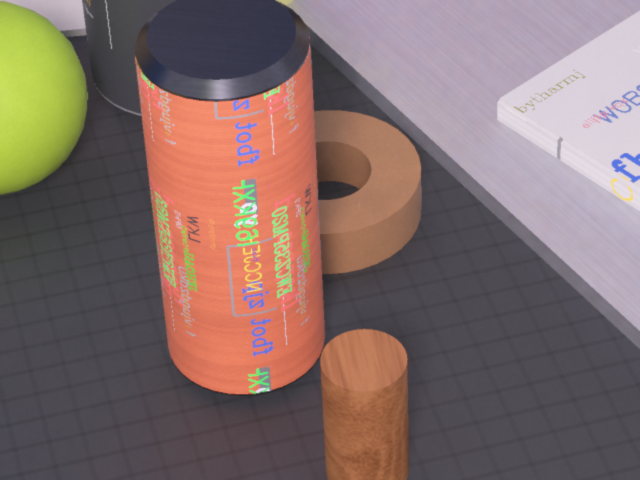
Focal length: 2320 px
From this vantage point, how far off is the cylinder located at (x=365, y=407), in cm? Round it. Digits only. 71
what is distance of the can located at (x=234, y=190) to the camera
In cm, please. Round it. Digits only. 70
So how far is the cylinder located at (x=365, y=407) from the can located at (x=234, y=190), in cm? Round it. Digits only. 8
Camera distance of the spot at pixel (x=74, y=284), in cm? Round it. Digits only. 81
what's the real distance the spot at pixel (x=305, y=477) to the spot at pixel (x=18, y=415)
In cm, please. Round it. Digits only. 10
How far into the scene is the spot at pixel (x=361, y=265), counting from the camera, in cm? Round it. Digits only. 81
